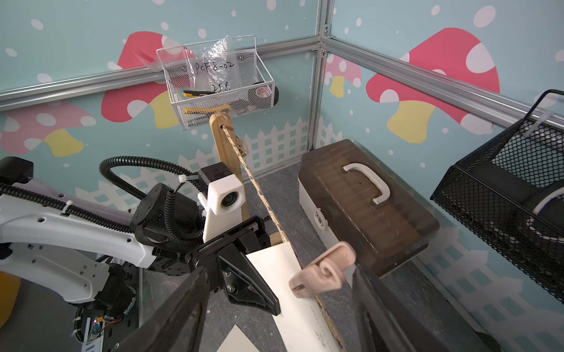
* **camera depth of point (x=72, y=110):** 480 millimetres
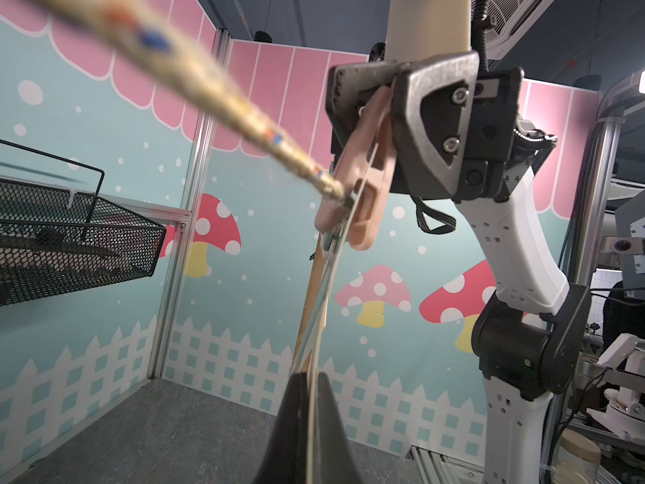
* **camera depth of point (x=481, y=284):** 723 millimetres
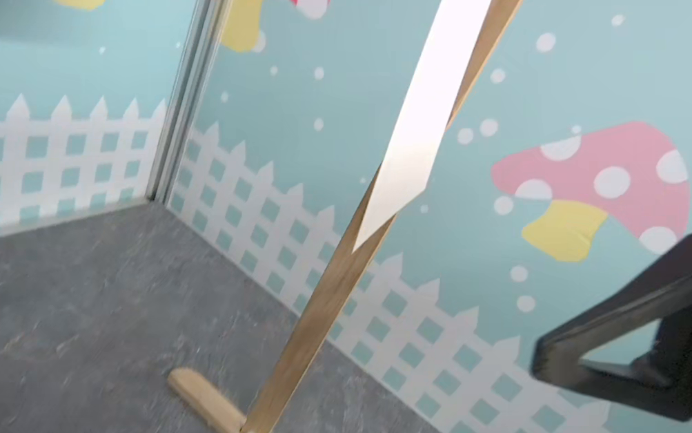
* **camera depth of point (x=459, y=168):** 639 millimetres
